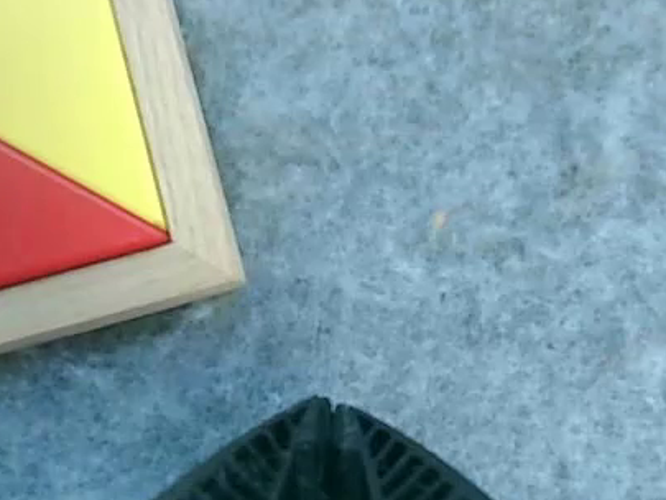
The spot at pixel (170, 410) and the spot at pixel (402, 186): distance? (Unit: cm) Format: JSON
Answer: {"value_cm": 6.0}
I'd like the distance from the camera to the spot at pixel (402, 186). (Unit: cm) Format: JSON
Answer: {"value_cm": 14.3}
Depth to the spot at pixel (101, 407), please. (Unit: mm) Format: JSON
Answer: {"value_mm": 138}
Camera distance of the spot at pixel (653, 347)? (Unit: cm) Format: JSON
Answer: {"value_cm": 13.5}
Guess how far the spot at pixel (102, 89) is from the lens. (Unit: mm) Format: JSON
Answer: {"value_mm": 140}
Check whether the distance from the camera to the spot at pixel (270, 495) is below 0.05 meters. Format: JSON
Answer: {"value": false}
